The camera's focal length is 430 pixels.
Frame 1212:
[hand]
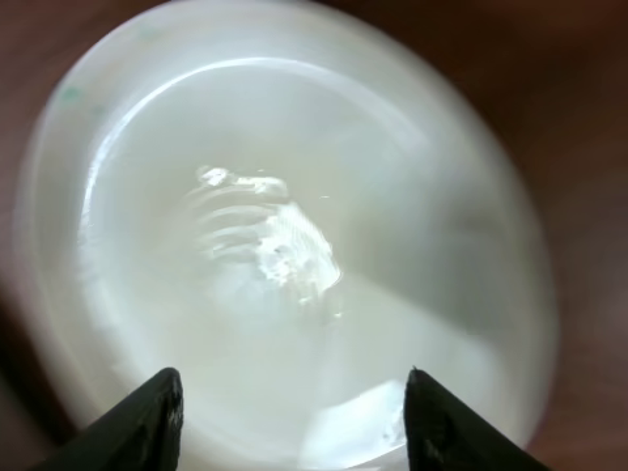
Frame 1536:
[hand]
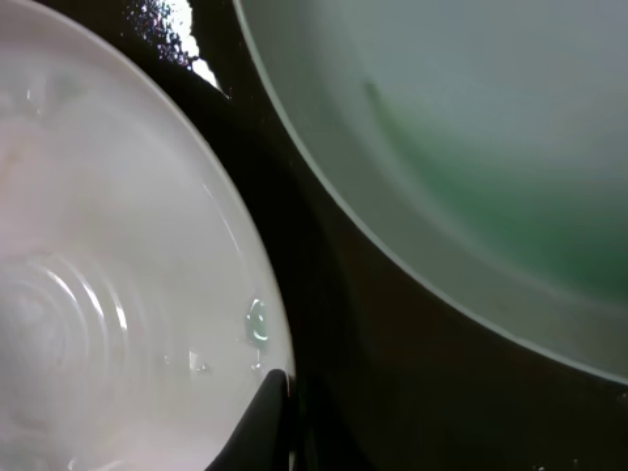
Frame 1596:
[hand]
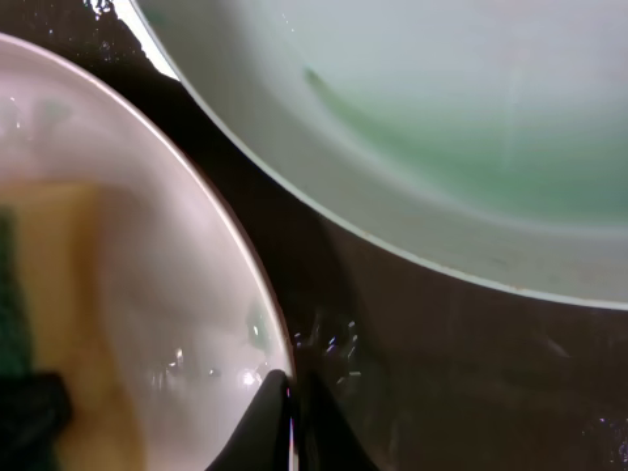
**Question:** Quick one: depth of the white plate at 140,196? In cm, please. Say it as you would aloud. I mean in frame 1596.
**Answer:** eleven centimetres

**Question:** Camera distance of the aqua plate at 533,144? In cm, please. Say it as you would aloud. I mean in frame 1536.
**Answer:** nine centimetres

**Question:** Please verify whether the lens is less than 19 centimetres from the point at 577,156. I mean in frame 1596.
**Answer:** yes

